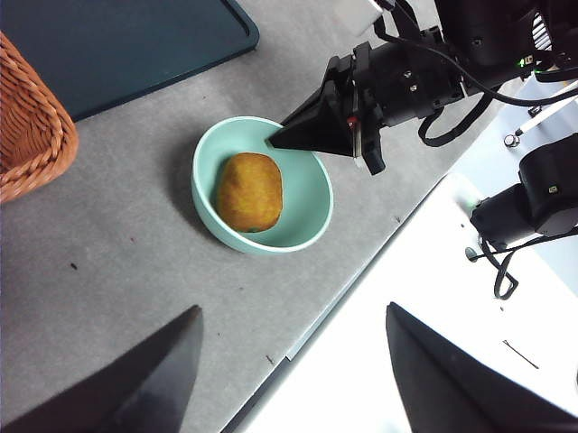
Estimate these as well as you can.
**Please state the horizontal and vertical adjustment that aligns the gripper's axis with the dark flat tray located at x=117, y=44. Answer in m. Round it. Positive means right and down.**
[-0.16, -0.09]

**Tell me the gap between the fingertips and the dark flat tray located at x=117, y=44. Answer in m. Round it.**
0.35

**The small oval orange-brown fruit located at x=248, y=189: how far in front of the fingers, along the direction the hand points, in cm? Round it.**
21

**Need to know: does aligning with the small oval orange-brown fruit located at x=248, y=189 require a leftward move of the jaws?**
Yes

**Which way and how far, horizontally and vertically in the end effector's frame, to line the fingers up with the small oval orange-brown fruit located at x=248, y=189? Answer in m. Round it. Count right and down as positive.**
[-0.04, 0.02]

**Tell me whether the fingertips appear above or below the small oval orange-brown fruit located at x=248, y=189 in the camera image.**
Below

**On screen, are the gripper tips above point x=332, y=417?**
Yes

